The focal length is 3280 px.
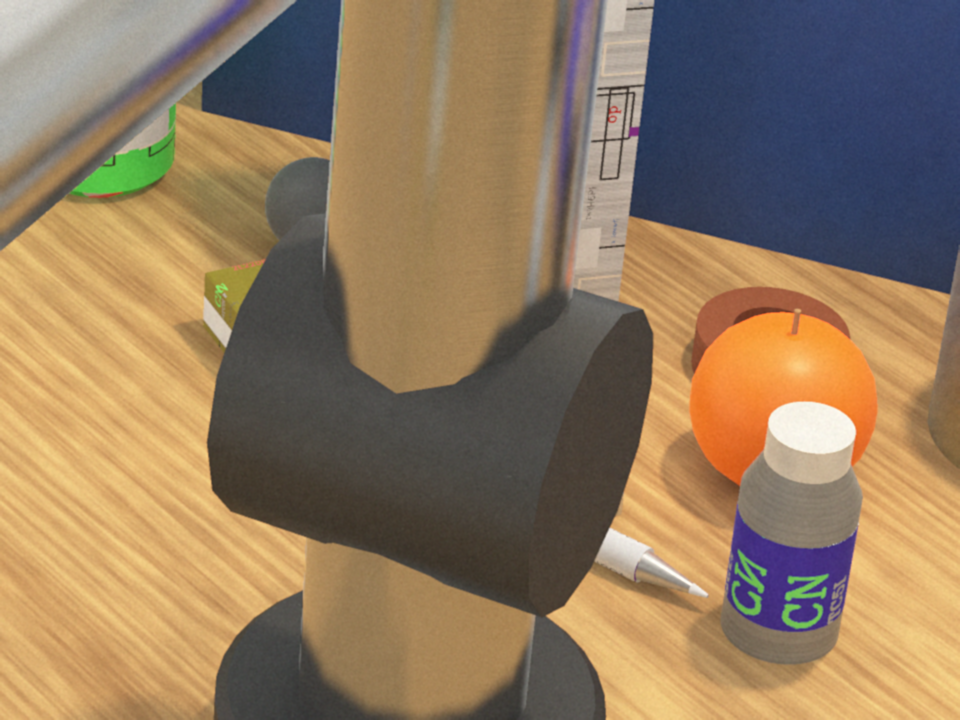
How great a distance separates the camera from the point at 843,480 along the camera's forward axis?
112.7 centimetres

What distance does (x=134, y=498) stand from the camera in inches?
47.61

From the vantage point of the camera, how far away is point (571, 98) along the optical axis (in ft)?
3.049

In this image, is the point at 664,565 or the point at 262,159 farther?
the point at 262,159

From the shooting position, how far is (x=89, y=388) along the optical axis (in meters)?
1.264

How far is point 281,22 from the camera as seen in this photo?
4.596ft

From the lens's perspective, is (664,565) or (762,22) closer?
(664,565)

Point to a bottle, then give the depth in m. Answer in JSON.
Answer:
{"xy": [794, 538], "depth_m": 1.127}

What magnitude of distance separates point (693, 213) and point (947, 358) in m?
0.167

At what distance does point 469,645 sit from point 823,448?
0.530 feet

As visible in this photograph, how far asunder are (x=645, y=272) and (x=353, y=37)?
1.473ft

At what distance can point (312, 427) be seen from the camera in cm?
97.8

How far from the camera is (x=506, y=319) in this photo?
3.143ft

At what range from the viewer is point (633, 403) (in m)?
1.025

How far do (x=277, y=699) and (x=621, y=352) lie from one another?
17.5cm

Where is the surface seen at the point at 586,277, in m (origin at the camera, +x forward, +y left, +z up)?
(1.321, -0.043, 0.033)

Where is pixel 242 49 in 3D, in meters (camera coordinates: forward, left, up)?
(1.415, 0.102, 0.134)

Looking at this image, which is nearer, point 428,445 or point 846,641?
point 428,445
